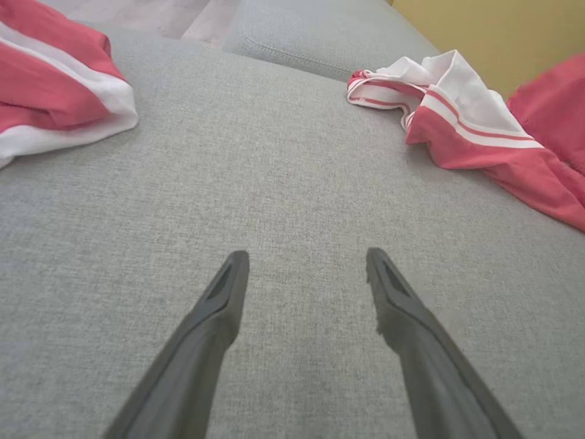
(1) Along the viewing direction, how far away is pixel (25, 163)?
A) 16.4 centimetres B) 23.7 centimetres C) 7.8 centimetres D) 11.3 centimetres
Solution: A)
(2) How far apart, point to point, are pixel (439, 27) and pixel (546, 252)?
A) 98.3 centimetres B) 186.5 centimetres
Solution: A)
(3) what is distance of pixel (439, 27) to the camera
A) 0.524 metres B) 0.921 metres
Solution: B)
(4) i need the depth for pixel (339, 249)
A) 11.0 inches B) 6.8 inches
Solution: B)
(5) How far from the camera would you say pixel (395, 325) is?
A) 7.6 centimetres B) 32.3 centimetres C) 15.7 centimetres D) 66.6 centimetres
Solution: A)
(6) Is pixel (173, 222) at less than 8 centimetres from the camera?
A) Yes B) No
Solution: B)
